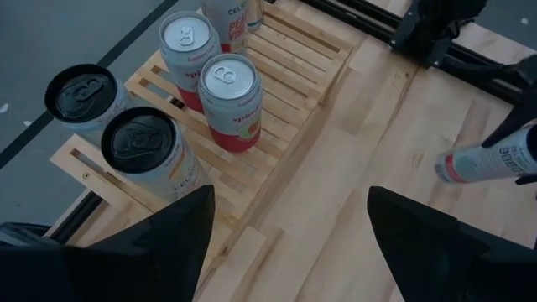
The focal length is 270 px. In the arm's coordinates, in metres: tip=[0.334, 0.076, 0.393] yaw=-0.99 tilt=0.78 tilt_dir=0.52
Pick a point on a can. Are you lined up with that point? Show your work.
Can: at (491, 159)
Going straight down, the gripper lands at: (263, 259)
Error right in the picture: about 0.298 m
Error up in the picture: about 0.114 m
Picture right, in the arm's axes = (cos(yaw), sin(yaw)) = (cos(-0.99), sin(-0.99)) = (0.549, -0.836)
Picture up, in the arm's axes = (-sin(yaw), cos(yaw)) = (0.836, 0.549)
Move = error right * picture right + error up * picture up = 0.298 * (0.549, -0.836) + 0.114 * (0.836, 0.549) = (0.259, -0.187) m
Target = tip + move = (0.334, 0.076) + (0.259, -0.187) = (0.593, -0.111) m
Distance to move = sqrt(0.259^2 + (-0.187)^2) = 0.319 m
Lined up (within 0.02 m)? 0.319 >= 0.02, so no
